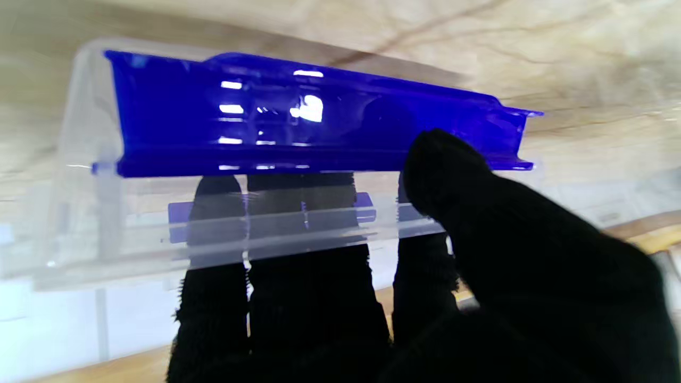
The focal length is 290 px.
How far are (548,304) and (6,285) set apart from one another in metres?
0.362

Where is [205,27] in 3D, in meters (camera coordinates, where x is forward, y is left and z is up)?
(0.093, 0.044, 0.053)

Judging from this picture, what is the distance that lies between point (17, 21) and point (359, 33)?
10.2cm

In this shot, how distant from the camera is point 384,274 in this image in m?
0.378

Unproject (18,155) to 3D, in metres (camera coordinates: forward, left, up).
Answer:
(0.141, 0.160, 0.018)

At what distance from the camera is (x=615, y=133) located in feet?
0.982

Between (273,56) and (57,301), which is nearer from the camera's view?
(273,56)

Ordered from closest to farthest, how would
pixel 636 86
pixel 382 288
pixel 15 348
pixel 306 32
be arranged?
1. pixel 306 32
2. pixel 636 86
3. pixel 15 348
4. pixel 382 288

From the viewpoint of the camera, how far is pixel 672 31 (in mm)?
139

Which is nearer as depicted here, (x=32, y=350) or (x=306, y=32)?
(x=306, y=32)

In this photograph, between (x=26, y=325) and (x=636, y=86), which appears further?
(x=26, y=325)

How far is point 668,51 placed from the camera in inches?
6.19

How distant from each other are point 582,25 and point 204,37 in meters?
0.155

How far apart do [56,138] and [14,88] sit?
38mm

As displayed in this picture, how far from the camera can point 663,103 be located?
236 millimetres

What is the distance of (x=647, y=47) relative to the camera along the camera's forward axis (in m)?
0.150

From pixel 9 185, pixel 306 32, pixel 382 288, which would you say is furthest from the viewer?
pixel 382 288

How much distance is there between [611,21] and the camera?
125 millimetres

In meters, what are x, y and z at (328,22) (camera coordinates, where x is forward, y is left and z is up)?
(0.100, 0.004, 0.058)

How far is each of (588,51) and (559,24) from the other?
39 millimetres

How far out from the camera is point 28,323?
23.2 centimetres

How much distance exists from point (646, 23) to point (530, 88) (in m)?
0.053

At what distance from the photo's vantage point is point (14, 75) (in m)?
0.096
